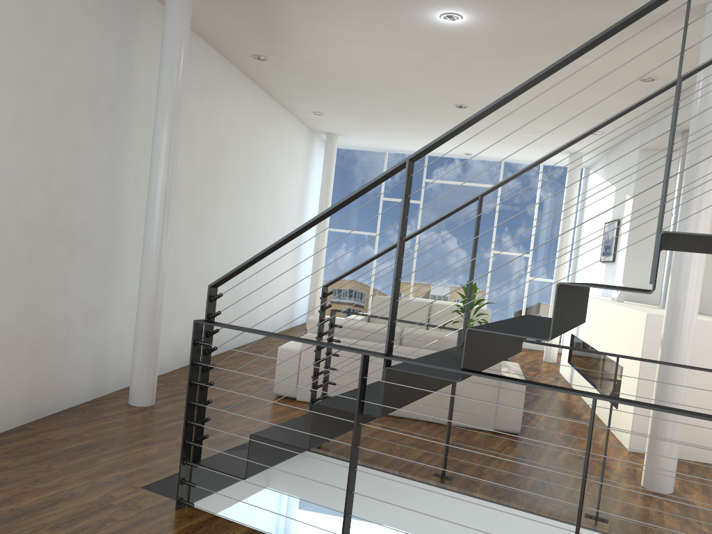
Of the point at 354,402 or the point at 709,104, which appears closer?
the point at 354,402

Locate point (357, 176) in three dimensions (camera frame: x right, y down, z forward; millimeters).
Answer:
(24, -1470, 8476)

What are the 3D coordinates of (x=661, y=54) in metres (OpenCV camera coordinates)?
(1.85, -1.38, 3.72)

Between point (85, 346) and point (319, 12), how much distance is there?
2.36 m

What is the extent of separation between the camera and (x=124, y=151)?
11.8ft

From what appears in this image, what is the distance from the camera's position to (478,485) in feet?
9.42

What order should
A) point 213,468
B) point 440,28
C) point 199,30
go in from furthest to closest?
1. point 199,30
2. point 440,28
3. point 213,468

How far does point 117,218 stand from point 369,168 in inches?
205

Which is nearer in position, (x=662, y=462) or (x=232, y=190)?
(x=662, y=462)

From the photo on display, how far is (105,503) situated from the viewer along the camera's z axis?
2.27 m

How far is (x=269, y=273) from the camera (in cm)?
650

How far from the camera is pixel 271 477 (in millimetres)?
3260

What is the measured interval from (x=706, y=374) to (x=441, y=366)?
2582mm

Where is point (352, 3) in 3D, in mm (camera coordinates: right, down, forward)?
(-18, -1573, 3472)

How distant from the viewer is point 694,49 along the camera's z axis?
3.58 metres

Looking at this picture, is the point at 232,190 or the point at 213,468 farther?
the point at 232,190

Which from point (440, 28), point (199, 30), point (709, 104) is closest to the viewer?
point (709, 104)

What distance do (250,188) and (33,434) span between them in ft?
10.6

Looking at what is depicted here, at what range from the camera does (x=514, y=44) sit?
382cm

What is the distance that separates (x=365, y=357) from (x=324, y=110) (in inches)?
187

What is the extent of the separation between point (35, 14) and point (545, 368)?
18.3ft

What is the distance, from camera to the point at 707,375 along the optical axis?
365cm

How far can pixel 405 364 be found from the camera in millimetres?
2048
